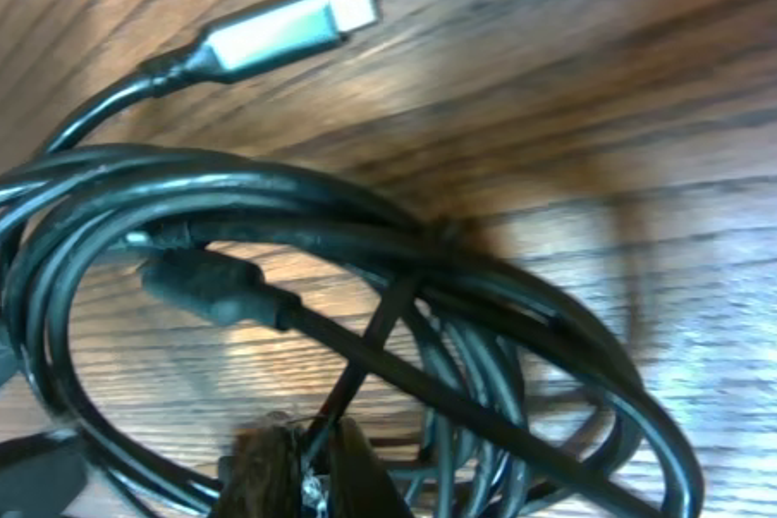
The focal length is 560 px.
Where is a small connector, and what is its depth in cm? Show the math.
Position in the image: (296, 26)
Edge pixels: (268, 2), (289, 62)
Size in pixels = sqrt((289 - 268)^2 + (62 - 2)^2) = 64 px
Actual size ≈ 1.1 cm
Depth = focal length * actual size / size in pixels = 560 * 1.1 / 64 = 9.6 cm
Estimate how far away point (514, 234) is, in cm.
10.4
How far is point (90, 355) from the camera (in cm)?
19.3
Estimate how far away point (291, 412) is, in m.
0.158
